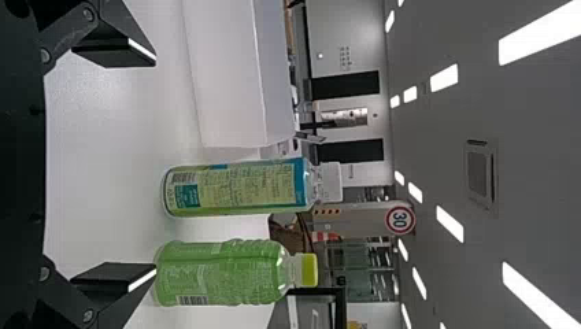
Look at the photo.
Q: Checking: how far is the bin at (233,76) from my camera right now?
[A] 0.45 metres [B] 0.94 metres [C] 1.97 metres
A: [A]
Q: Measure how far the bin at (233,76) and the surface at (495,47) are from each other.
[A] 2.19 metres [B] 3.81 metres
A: [B]
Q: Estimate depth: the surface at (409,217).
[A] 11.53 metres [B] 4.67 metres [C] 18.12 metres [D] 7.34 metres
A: [B]
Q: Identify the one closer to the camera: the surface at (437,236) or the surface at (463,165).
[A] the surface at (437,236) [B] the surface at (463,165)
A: [B]
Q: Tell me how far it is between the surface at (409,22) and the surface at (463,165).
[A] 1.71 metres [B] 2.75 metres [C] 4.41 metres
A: [C]
